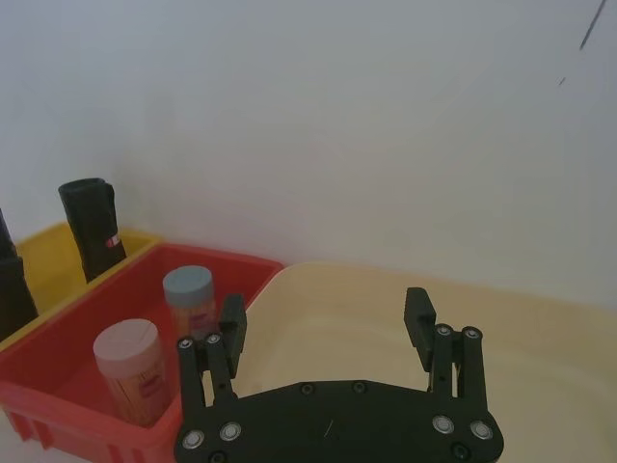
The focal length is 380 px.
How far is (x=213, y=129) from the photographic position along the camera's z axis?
0.430 meters

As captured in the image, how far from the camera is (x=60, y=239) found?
50.2cm

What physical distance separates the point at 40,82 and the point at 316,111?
0.374 meters

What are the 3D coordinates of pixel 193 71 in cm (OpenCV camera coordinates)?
(-12.7, -17.3, 40.9)

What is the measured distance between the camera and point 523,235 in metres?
0.357

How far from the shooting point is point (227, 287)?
0.474m

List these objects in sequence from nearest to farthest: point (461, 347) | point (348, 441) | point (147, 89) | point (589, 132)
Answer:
1. point (348, 441)
2. point (461, 347)
3. point (589, 132)
4. point (147, 89)

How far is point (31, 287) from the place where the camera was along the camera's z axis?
0.483m

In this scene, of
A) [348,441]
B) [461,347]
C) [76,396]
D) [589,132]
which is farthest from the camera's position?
[76,396]

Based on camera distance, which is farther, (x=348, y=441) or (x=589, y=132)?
(x=589, y=132)

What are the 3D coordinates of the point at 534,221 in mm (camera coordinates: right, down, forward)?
(208, -9, 348)

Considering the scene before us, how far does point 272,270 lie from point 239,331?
0.286 meters

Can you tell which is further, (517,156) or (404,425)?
(517,156)

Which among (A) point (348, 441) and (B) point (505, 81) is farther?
(B) point (505, 81)

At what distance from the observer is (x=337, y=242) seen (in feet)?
1.434

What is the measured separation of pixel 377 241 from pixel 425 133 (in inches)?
4.98

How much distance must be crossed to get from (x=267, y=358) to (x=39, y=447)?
0.204 metres

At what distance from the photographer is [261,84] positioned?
1.275 ft

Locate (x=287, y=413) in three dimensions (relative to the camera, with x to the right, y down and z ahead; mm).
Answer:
(-7, 53, 110)

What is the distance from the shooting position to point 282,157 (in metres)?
0.416

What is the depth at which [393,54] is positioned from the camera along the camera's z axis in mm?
335

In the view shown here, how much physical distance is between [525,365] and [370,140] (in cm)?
26.8

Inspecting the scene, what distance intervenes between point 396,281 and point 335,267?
0.069m
